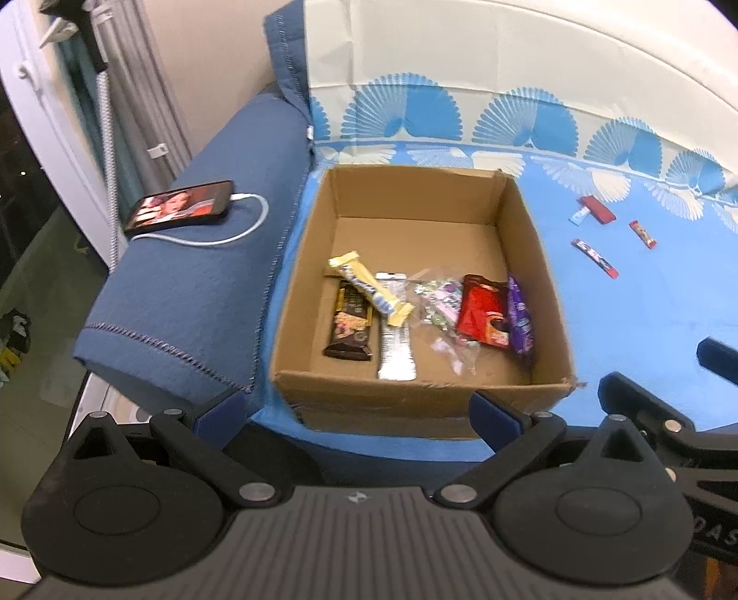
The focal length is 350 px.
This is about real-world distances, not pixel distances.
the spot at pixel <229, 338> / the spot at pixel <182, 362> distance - 7.1 centimeters
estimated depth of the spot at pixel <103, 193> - 81.5 centimeters
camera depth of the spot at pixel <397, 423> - 33.9 centimeters
